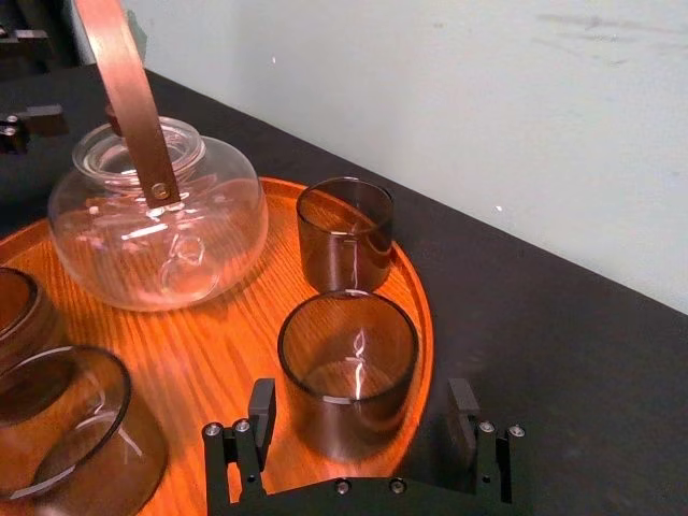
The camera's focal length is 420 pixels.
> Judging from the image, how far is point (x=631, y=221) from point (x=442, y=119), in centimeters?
My estimate is 16.7 centimeters.
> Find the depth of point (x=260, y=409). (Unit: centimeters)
Roughly 15.9 centimeters from the viewpoint.
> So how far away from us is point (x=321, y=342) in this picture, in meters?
I'd estimate 0.247 meters.
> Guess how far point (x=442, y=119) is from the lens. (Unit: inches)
Somewhere near 14.4 inches.
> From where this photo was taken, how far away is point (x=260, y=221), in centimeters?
Depth: 30.6 centimeters.
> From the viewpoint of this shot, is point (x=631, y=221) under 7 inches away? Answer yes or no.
no
